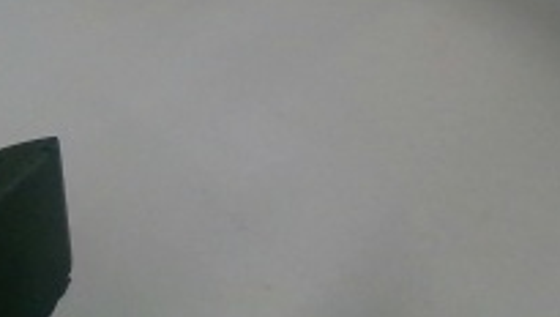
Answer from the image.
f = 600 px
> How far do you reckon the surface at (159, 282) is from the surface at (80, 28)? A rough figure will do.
12 cm
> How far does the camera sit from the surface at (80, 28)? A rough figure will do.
24 cm
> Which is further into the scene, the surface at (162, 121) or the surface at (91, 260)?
the surface at (162, 121)
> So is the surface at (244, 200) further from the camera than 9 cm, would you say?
yes
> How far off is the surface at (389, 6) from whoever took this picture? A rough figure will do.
32 cm
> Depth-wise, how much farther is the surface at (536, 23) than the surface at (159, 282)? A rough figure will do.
18 cm
